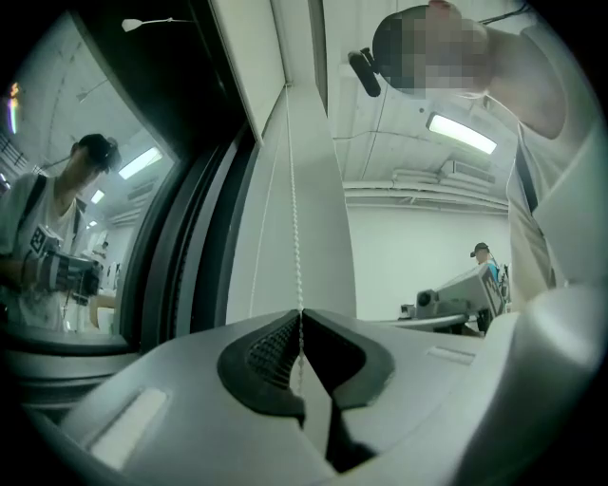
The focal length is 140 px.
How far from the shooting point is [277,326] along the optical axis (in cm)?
8.3

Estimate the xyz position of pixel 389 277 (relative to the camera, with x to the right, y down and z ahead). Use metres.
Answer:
(1.207, 0.499, 1.779)

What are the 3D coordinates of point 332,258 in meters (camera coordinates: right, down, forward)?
(0.055, 0.030, 0.248)

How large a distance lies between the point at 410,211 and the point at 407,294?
4.449 ft

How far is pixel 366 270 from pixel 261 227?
185.0 cm

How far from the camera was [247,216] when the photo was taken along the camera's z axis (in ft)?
1.00

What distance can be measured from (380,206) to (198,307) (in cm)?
239.9

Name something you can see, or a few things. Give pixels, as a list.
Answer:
- long ceiling lamp [461, 134]

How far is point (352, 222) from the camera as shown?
203.1cm

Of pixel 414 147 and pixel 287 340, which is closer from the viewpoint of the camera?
pixel 287 340

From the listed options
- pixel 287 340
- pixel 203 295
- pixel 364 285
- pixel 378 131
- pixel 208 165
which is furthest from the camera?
pixel 364 285

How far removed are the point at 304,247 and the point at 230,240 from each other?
5.67 inches

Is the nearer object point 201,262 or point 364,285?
point 201,262

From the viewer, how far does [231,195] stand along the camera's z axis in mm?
289

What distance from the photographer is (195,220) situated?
21.7cm

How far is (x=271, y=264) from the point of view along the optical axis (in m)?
0.26

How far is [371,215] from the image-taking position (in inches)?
80.69

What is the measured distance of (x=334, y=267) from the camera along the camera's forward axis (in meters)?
0.24
